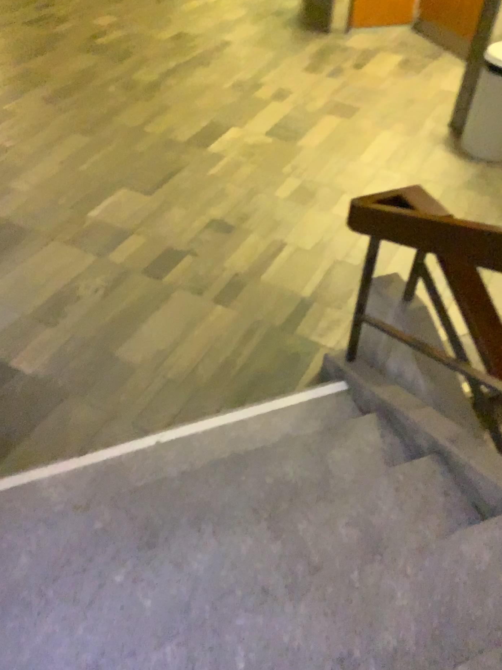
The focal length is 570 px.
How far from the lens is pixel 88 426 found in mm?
2618

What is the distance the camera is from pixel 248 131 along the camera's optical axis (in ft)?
15.6

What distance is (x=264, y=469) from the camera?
7.08 feet

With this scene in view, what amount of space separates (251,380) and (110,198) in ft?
6.26

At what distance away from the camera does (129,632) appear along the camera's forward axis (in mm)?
1579

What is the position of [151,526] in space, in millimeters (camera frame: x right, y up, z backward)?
(-340, -651, -1959)

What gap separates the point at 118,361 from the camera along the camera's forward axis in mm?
2912

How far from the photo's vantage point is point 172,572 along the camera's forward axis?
5.66 ft

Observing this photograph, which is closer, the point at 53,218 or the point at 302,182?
the point at 53,218

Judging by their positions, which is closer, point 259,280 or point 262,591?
point 262,591

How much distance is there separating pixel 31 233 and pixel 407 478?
280cm

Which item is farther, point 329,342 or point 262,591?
point 329,342

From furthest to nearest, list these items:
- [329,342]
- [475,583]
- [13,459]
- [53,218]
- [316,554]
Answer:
[53,218], [329,342], [13,459], [316,554], [475,583]

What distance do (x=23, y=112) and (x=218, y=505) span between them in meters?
4.28

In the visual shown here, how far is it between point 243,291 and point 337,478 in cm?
150

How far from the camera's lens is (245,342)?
3032 millimetres

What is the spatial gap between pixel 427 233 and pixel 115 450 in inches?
59.3

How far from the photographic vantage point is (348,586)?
1.58 meters

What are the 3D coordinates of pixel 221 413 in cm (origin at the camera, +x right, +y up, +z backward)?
(-14, -36, -267)

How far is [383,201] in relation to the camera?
2240 millimetres

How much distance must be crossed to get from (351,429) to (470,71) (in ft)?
10.7

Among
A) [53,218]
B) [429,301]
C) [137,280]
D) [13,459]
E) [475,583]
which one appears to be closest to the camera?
[475,583]

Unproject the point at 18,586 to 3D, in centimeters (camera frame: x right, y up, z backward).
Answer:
(-71, -76, -175)
